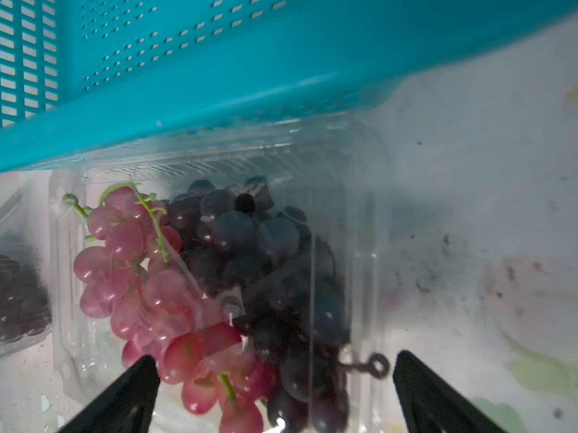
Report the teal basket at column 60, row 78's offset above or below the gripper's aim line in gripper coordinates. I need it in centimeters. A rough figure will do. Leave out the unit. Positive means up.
10
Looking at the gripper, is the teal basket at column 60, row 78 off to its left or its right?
left
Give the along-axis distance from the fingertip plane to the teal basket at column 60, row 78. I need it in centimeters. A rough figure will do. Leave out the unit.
20
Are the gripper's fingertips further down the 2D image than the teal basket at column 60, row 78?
yes
